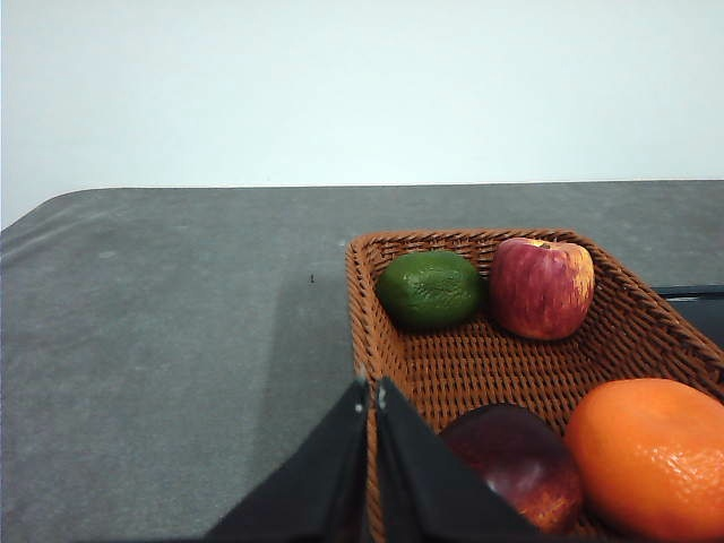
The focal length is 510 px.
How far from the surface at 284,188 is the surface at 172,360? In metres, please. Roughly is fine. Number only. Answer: 0.41
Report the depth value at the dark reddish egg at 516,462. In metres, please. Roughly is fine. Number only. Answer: 0.20
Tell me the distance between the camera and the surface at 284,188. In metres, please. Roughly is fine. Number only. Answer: 0.74
